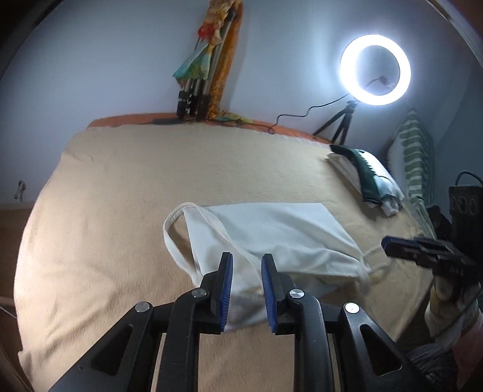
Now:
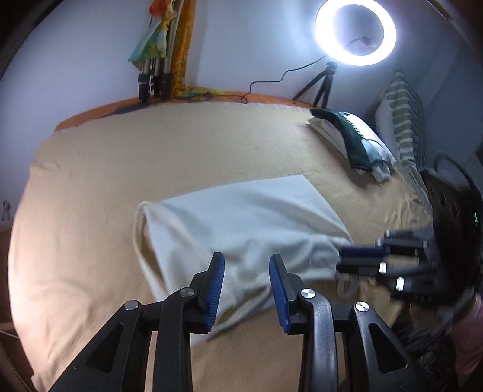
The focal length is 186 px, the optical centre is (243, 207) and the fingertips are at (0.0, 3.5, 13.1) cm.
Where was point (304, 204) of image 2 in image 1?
[321, 227]
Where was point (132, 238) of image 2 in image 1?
[166, 236]
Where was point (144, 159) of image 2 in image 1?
[181, 169]
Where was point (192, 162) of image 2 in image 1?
[225, 179]
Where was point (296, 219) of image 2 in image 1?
[315, 238]
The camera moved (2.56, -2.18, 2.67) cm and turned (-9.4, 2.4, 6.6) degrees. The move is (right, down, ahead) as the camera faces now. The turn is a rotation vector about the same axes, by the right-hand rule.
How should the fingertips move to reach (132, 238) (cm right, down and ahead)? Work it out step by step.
In image 1: (166, 236)
Lens distortion: too large to triangulate
Depth by eye ≈ 17.1 cm
Right of the camera ≈ -11.8 cm
Down from the camera ≈ 3.3 cm
From the fingertips = (right, down, depth) - fingertips = (-11.8, 3.3, 17.1) - (0.0, 3.5, 13.1) = (-11.8, -0.2, 4.0) cm
Between the fingers? no
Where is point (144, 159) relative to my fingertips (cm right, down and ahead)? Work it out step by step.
In image 1: (181, 169)
Lens distortion: too large to triangulate
Depth by eye ≈ 23.1 cm
Right of the camera ≈ -14.1 cm
Down from the camera ≈ -6.9 cm
From the fingertips = (right, down, depth) - fingertips = (-14.1, -6.9, 23.1) - (0.0, 3.5, 13.1) = (-14.1, -10.4, 10.0) cm
Between the fingers? no
